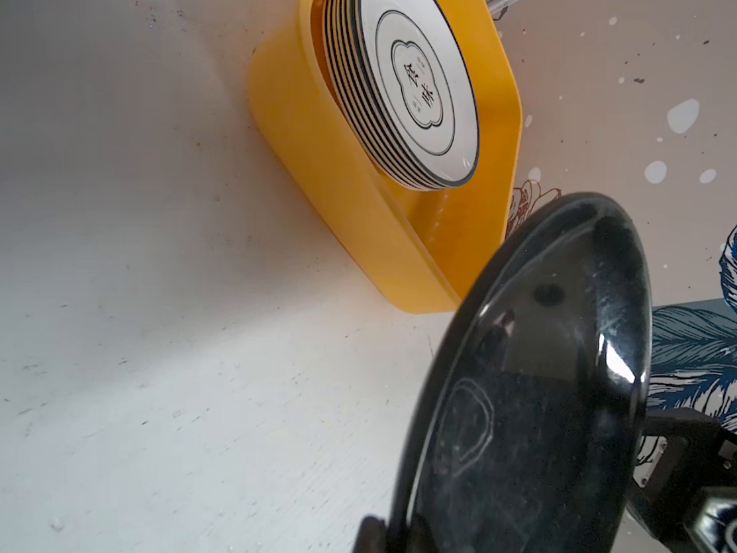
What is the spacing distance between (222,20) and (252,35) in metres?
0.024

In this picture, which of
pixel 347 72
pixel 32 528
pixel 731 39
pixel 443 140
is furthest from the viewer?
pixel 731 39

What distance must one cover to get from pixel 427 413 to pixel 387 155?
11.07 inches

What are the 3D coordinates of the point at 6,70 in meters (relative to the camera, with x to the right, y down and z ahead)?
(-0.147, -0.078, 0.191)

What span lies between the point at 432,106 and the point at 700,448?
1.009 feet

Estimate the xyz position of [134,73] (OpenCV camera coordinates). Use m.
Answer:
(-0.118, -0.096, 0.234)

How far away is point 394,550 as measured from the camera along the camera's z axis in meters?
0.080

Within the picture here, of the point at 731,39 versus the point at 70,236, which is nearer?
the point at 70,236

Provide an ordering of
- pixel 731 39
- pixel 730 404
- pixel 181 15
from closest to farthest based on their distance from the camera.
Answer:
pixel 181 15
pixel 731 39
pixel 730 404

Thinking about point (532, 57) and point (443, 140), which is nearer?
point (443, 140)

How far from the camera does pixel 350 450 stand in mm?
305

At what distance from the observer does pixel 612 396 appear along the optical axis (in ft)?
0.561

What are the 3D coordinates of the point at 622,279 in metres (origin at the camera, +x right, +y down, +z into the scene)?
(0.092, 0.001, 0.155)

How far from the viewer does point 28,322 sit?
0.181m

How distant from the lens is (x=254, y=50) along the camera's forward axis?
0.303 m

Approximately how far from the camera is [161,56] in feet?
0.815

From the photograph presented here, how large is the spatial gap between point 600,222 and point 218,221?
19.9 cm

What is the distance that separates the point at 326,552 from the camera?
0.273m

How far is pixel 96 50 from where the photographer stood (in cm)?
22.1

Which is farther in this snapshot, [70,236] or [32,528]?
[70,236]

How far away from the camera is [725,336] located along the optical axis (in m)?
0.498

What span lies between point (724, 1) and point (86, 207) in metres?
0.607
